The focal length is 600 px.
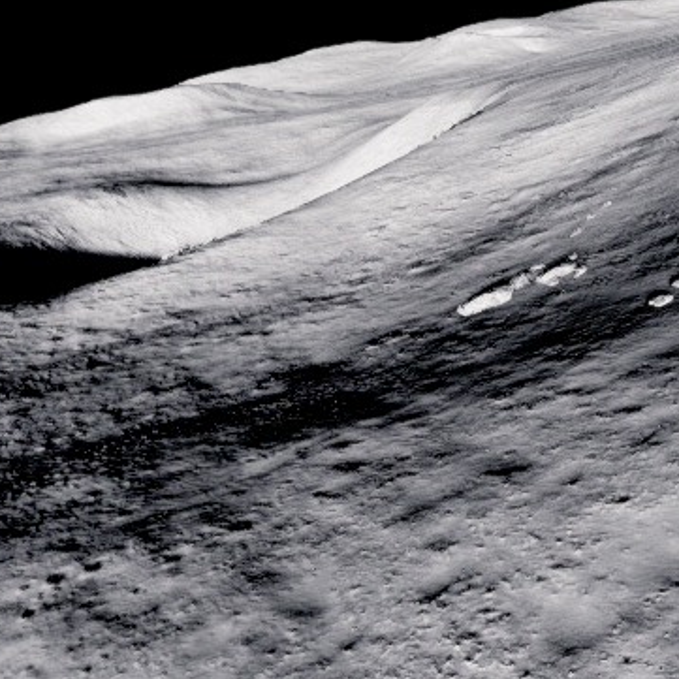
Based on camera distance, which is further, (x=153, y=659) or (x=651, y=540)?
(x=153, y=659)

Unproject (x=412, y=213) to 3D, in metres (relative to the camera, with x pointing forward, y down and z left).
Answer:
(42.48, -8.68, -5.37)

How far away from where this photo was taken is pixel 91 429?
80.5ft

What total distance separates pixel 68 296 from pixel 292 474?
140 ft

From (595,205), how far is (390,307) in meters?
10.4

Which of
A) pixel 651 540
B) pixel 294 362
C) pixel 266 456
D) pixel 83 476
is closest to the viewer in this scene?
pixel 651 540

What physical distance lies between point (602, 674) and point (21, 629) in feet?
38.2

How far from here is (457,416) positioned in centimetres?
1304

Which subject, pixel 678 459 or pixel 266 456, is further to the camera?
pixel 266 456

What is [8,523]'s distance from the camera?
60.2ft

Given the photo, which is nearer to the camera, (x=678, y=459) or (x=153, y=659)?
(x=678, y=459)

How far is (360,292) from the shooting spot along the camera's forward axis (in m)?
32.3

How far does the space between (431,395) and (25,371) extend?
28640 millimetres

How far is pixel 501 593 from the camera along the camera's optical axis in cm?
770

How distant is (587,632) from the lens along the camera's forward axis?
257 inches

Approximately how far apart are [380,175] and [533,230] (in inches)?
1098

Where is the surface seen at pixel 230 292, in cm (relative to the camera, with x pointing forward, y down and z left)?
(4165, -295, 689)

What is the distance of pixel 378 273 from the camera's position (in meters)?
34.5

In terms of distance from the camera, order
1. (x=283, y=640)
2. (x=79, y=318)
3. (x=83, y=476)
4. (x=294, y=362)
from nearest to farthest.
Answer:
1. (x=283, y=640)
2. (x=83, y=476)
3. (x=294, y=362)
4. (x=79, y=318)

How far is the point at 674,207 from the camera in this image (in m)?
20.5

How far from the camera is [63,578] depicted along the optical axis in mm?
14064

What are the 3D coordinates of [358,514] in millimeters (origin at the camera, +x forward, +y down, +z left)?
(11192, 3321, -402)

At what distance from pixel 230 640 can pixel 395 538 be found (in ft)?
9.99
